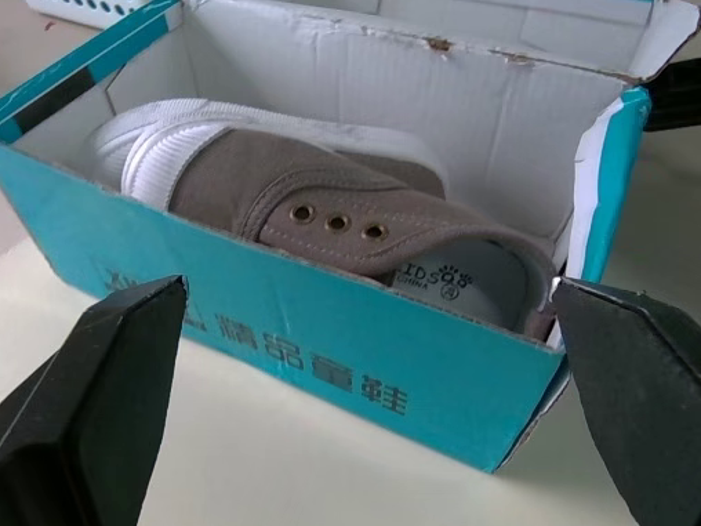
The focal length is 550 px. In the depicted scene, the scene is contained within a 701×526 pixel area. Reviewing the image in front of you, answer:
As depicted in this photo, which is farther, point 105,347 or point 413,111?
point 413,111

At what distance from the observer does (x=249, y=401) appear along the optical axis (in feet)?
0.625

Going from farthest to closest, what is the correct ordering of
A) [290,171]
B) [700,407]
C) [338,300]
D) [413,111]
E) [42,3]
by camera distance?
[42,3], [413,111], [290,171], [338,300], [700,407]

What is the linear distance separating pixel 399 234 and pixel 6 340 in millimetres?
161

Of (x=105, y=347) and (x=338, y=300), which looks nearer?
(x=105, y=347)

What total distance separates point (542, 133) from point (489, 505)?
0.427ft

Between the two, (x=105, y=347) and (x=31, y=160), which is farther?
(x=31, y=160)

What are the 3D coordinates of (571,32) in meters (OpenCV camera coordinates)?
(0.102, -0.107, 0.255)

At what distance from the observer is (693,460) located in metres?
0.066

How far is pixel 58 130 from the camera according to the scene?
191 mm

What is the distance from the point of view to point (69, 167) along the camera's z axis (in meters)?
0.197

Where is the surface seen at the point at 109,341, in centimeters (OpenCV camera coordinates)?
(-3.2, 1.0, 6.9)

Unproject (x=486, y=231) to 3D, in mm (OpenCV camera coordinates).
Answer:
(39, -9, 157)

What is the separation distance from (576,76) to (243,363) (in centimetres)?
15.4

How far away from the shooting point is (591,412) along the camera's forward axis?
0.090m

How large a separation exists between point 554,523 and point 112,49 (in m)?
0.224

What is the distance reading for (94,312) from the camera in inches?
3.02

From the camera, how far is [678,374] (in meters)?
0.069

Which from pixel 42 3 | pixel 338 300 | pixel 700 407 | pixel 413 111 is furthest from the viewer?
pixel 42 3

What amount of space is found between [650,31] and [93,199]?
235mm

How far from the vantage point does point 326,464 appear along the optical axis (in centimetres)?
17.7

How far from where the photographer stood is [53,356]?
2.72 inches

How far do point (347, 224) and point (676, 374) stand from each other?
0.341 ft
